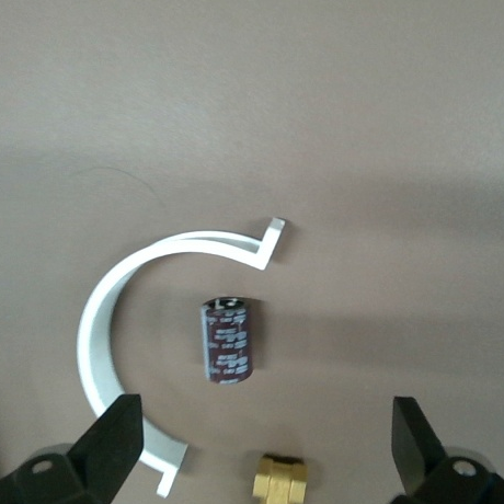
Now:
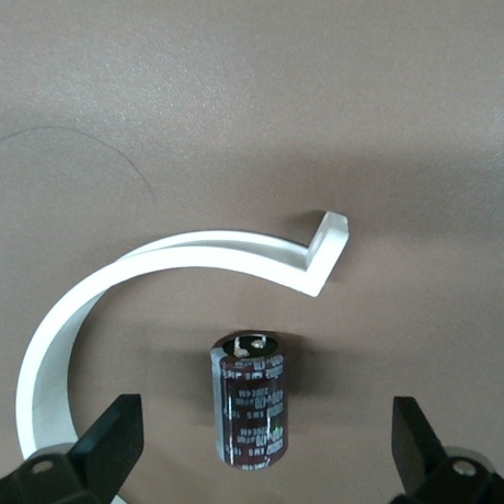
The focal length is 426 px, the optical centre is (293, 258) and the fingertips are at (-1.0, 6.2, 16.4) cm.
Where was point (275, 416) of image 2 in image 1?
[241, 348]
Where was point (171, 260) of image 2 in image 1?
[174, 248]
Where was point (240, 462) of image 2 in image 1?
[219, 378]
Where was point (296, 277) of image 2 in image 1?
[251, 258]
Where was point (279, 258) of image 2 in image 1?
[243, 247]
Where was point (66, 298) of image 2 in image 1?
[110, 274]
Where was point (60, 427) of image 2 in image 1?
[105, 363]
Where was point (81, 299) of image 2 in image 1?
[118, 276]
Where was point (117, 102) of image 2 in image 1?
[143, 152]
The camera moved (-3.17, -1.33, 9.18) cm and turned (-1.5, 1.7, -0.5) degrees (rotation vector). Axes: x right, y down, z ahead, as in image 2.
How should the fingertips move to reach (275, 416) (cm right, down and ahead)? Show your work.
In image 1: (241, 348)
Lens distortion: small
With the camera's turn undone = (241, 348) rotated by (1.5, -1.7, 0.5) degrees = (228, 336)
Disparity in y = 336 - 416 = -80 px
Pixels from centre = 336 - 258 = 78 px
Depth = (focal length · move down - pixels from centre · move ahead) / disparity = (426 · (-1.33) - 78 · 9.18) / (-80) = (-566.58 - 716.04) / (-80) = -1282.62 / (-80) = 16.0 cm
Right of the camera = (x - centre x) · depth / focal length = (275 - 293) · 16.0 / 426 = -0.7 cm
Down from the camera = (y - centre y) · depth / focal length = (416 - 258) · 16.0 / 426 = 5.9 cm
Offset = (right, down, depth) - fingertips = (-0.7, 5.9, 16.0) - (-1.0, 6.2, 16.4) = (0.3, -0.3, -0.4) cm
Would the fingertips close on that exact spot? yes
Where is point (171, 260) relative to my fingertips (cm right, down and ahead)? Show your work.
In image 1: (174, 248)
Lens distortion: small
With the camera's turn undone = (174, 248) rotated by (1.5, -1.7, 0.5) degrees = (160, 236)
Disparity in y = 236 - 260 = -24 px
Pixels from centre = 236 - 258 = -22 px
Depth = (focal length · move down - pixels from centre · move ahead) / disparity = (426 · (-1.33) - (-22) · 9.18) / (-24) = (-566.58 - (-201.96)) / (-24) = -364.62 / (-24) = 15.2 cm
Right of the camera = (x - centre x) · depth / focal length = (171 - 293) · 15.2 / 426 = -4.4 cm
Down from the camera = (y - centre y) · depth / focal length = (260 - 258) · 15.2 / 426 = 0.1 cm
Offset = (right, down, depth) - fingertips = (-4.4, 0.1, 15.2) - (-1.0, 6.2, 16.4) = (-3.4, -6.1, -1.2) cm
Would the fingertips close on that exact spot? no
